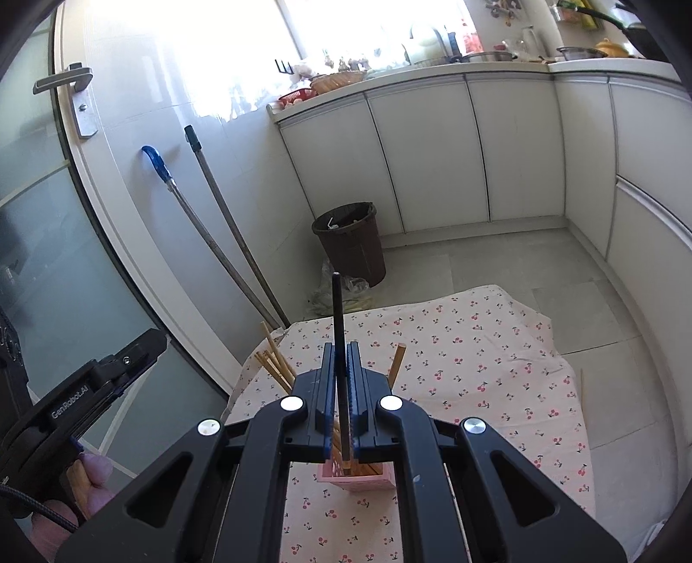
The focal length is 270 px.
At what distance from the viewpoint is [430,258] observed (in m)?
1.122

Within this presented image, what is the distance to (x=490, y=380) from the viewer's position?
1.115 ft

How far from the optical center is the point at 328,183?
1.125 m

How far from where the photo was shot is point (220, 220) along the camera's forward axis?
2.286 feet

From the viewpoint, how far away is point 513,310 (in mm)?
431

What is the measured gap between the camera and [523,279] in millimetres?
824

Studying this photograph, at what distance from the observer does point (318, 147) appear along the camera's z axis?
1.024m

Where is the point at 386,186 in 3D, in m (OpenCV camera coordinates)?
(0.190, -0.423, 1.072)

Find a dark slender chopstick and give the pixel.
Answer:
[336,312]

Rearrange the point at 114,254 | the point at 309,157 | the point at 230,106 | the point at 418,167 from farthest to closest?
the point at 309,157 → the point at 418,167 → the point at 230,106 → the point at 114,254

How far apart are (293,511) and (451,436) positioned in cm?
35.8

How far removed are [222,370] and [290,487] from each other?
0.291m

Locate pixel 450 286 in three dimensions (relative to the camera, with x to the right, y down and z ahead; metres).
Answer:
(0.410, 0.003, 0.945)

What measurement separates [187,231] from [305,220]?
0.654 meters

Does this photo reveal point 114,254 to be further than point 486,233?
No

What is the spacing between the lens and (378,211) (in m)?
1.157

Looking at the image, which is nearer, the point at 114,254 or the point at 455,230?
the point at 114,254

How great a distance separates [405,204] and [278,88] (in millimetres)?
850
